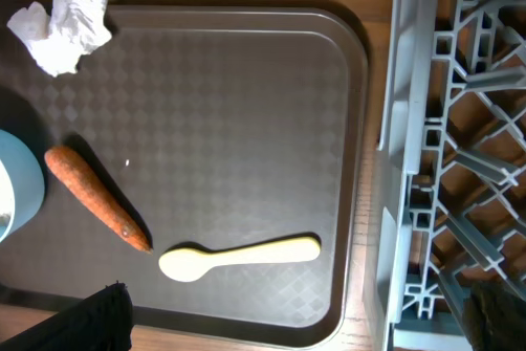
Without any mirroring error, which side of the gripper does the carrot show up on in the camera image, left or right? left
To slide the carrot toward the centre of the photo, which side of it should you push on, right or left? left
